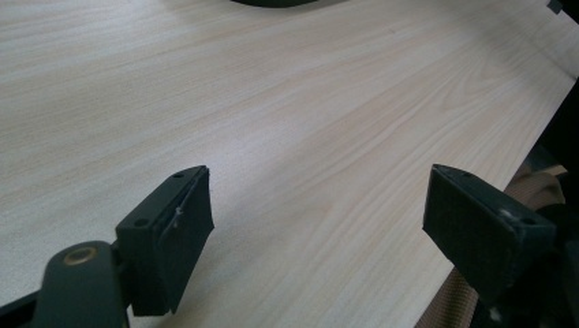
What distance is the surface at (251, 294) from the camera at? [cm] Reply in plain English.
The distance from the camera to the surface at (251, 294) is 12.6cm.
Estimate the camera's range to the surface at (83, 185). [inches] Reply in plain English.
From the viewpoint of this photo, the surface at (83, 185) is 4.8in away.
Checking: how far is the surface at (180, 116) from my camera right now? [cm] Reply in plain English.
Relative to the camera, the surface at (180, 116) sits at a depth of 15.1cm.
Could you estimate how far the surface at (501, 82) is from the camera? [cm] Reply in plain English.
The z-distance from the camera to the surface at (501, 82) is 28.3cm.
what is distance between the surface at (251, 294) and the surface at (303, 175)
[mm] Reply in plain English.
Straight-line distance, the surface at (251, 294) to the surface at (303, 175): 65mm.
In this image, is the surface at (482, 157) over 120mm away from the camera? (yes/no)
Yes
